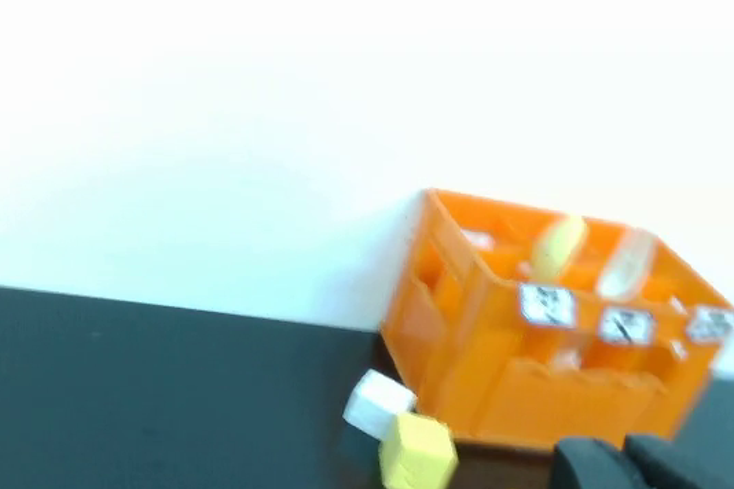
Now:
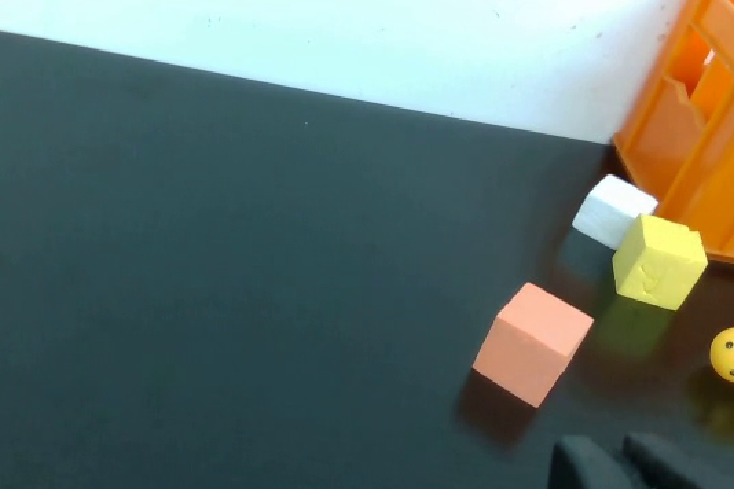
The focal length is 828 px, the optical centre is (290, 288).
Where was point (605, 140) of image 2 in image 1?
[372, 328]
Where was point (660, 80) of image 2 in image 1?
[410, 279]
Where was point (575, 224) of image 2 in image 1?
[345, 417]
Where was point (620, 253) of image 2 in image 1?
[384, 447]
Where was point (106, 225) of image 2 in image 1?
out of view
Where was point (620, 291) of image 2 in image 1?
[387, 486]
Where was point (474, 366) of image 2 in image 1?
out of view
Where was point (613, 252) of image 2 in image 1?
[379, 443]
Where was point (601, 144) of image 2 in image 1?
[369, 332]
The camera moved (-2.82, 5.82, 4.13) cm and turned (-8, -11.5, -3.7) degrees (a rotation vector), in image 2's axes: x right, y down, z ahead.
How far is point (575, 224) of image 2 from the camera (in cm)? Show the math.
Same point in image 1: (345, 417)
Lens distortion: small
Corrected for the turn = (345, 417) rotated by (8, 11.5, 3.7) degrees = (510, 311)
Shift in y = 311 - 224 = 87 px
Pixels from centre = 311 - 288 = 23 px
Depth = (focal length × move down - pixels from centre × move ahead) / shift = (828 × 5.82 - 23 × 4.13) / 87 = (4818.96 - 94.99) / 87 = 4723.97 / 87 = 54.3 cm
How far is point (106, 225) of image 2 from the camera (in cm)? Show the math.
Same point in image 1: out of view, so can't triangulate
Depth ≈ 45.0 cm
